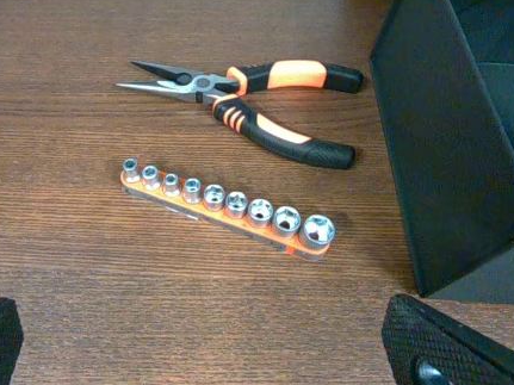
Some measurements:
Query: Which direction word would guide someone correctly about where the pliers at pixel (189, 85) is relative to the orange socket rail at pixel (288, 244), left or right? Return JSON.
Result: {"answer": "left"}
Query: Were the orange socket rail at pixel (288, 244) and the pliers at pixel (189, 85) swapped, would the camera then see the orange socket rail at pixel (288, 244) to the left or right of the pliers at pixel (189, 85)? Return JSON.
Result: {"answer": "left"}
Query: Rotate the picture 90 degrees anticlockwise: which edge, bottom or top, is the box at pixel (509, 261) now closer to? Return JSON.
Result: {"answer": "top"}
